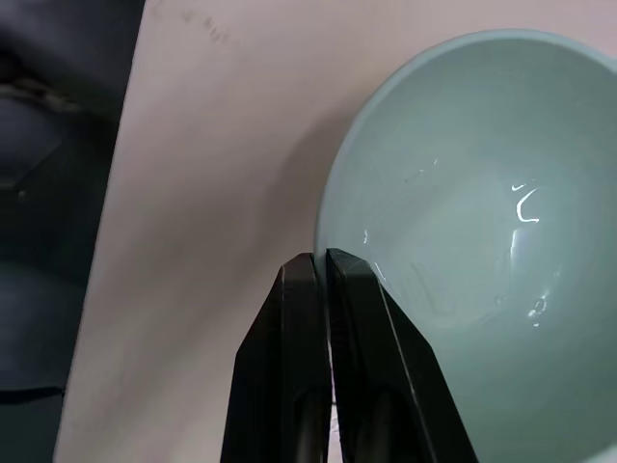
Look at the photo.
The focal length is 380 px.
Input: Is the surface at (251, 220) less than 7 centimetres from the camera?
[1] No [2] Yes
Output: 1
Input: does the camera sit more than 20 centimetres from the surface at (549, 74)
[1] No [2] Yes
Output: 1
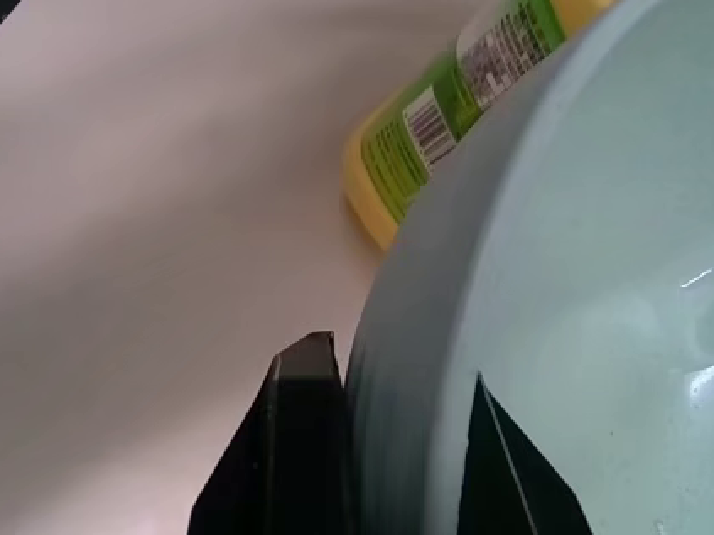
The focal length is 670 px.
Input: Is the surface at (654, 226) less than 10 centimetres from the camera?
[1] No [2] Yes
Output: 1
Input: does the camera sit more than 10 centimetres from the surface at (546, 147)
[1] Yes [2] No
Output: 2
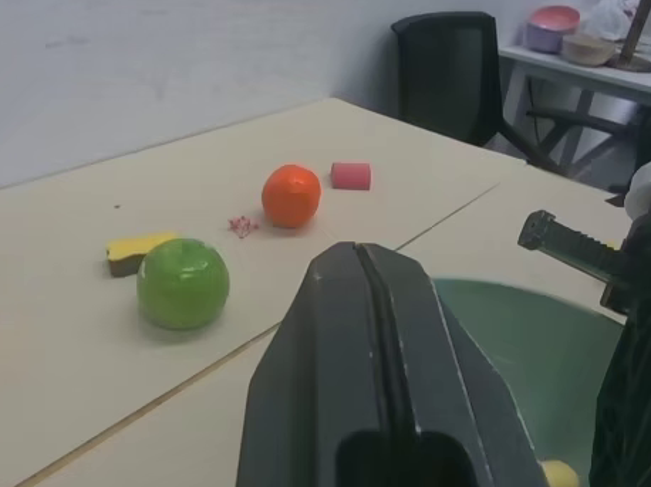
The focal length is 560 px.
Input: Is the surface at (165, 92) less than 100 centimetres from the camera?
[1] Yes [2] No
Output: 1
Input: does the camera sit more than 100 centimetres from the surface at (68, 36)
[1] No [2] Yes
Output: 1
